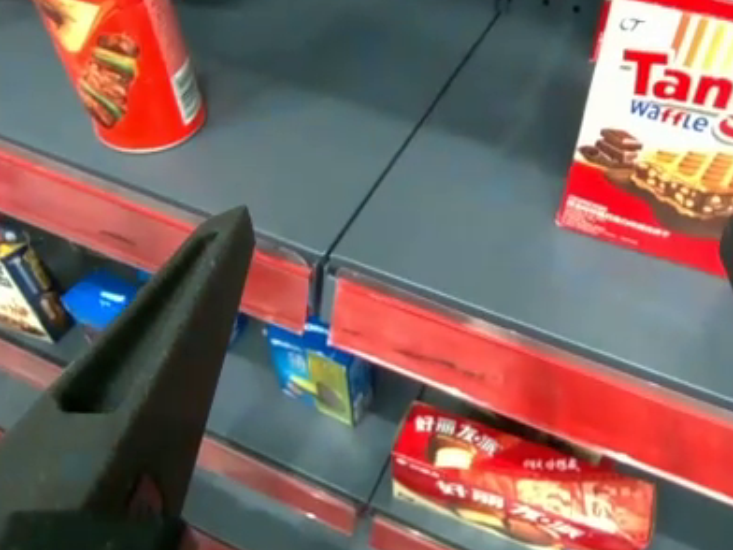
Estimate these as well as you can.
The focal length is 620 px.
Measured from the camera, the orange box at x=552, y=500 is 55.6 cm away.
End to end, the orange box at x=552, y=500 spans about 24.0 cm.
